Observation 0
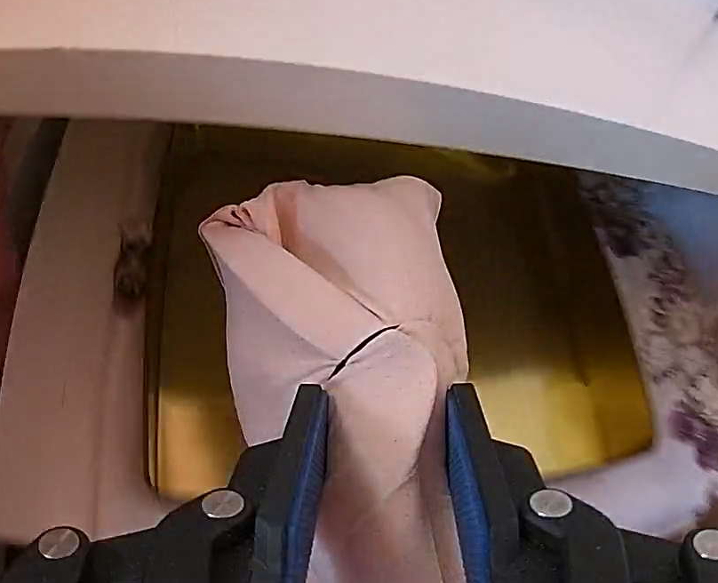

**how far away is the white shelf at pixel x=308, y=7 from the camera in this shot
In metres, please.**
0.198 m

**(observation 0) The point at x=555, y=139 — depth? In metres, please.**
0.220 m

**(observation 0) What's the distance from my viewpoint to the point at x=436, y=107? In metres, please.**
0.200 m

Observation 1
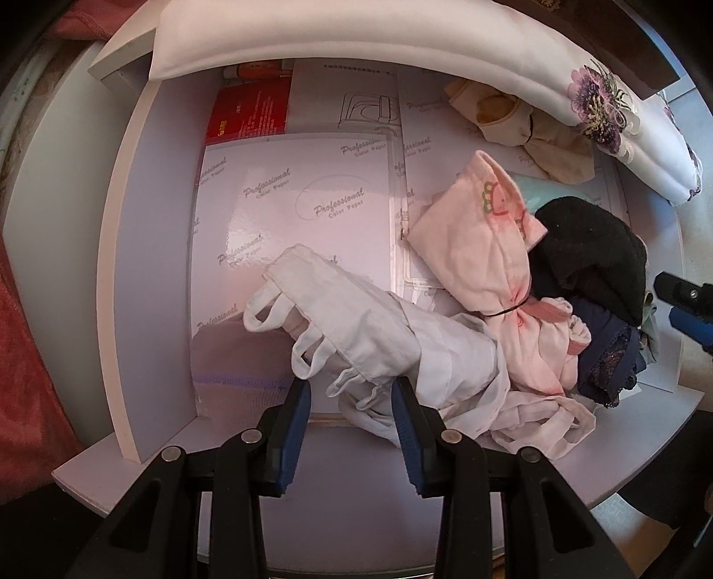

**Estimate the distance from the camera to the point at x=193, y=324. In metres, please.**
0.187 m

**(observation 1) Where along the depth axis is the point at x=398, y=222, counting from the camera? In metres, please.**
0.187 m

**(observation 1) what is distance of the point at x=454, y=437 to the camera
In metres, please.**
0.073 m

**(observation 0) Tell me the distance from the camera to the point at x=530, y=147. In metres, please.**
0.222 m

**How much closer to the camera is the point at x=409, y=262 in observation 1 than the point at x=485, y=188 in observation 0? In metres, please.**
0.283 m

